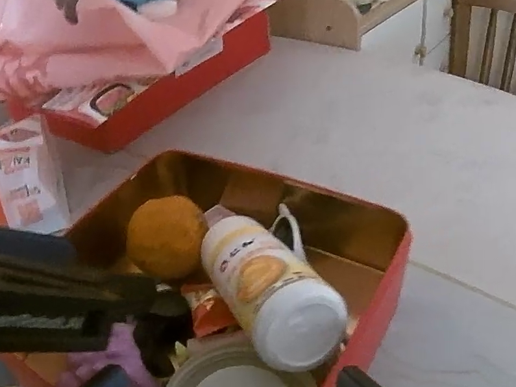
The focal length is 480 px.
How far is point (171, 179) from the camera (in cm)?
34.2
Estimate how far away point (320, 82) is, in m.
0.51
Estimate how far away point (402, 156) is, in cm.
40.1
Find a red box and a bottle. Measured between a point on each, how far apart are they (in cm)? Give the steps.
Red box: pixel (245, 43), depth ≈ 53.8 cm
Bottle: pixel (293, 315), depth ≈ 20.6 cm
Gap across the image ≈ 28.6 cm
Depth gap = 53.8 - 20.6 = 33.2 cm
Distance = sqrt(gap across the image^2 + depth gap^2) = sqrt(28.6^2 + 33.2^2) = 43.8 cm
